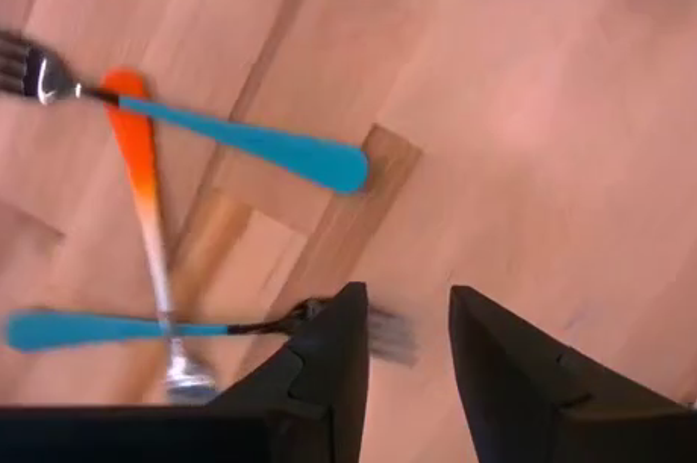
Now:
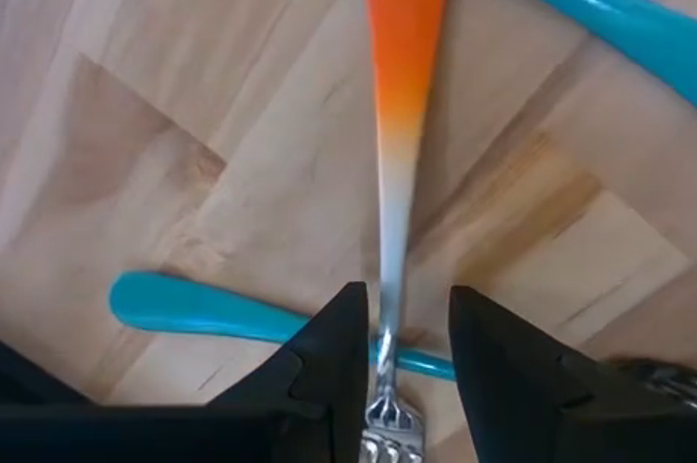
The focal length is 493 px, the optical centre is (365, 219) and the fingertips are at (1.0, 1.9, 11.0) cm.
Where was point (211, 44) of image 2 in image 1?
[49, 174]
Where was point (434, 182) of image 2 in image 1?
[171, 224]
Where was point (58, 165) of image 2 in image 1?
out of view
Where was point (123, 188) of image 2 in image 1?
[6, 261]
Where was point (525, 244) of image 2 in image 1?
[227, 247]
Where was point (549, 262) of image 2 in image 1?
[241, 254]
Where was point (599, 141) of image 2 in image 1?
[241, 187]
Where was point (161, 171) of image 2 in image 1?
[28, 246]
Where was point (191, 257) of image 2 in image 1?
[53, 295]
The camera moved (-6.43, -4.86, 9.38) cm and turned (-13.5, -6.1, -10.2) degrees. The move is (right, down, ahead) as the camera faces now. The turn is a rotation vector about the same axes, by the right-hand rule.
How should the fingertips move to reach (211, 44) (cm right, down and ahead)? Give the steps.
In image 1: (49, 174)
Lens distortion: too large to triangulate
Depth by eye ~ 9.7 cm
Right of the camera = (x - centre x) * depth / focal length = (211 - 365) * 9.7 / 493 = -3.0 cm
Down from the camera = (y - centre y) * depth / focal length = (44 - 219) * 9.7 / 493 = -3.4 cm
From the fingertips = (right, down, depth) - fingertips = (-3.0, -3.4, 9.7) - (1.0, 1.9, 11.0) = (-4.0, -5.3, -1.3) cm
Would closing now pinch that exact spot? no
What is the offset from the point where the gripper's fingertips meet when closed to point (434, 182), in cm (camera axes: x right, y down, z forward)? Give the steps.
In image 1: (171, 224)
Lens distortion: small
Corrected for the turn = (171, 224) rotated by (13.5, 6.1, 10.2) degrees = (237, 78)
Parallax in x = 237 - 434 = -197 px
Pixels from centre = 237 - 365 = -128 px
Depth = (focal length * move right - pixels from centre * move ahead) / parallax = (493 * (-6.43) - (-128) * 9.38) / (-197) = (-3169.99 - (-1200.64)) / (-197) = -1969.35 / (-197) = 10.0 cm
Right of the camera = (x - centre x) * depth / focal length = (434 - 365) * 10.0 / 493 = 1.4 cm
Down from the camera = (y - centre y) * depth / focal length = (182 - 219) * 10.0 / 493 = -0.8 cm
From the fingertips = (right, down, depth) - fingertips = (1.4, -0.8, 10.0) - (1.0, 1.9, 11.0) = (0.4, -2.7, -1.0) cm
Would closing now pinch that exact spot? no
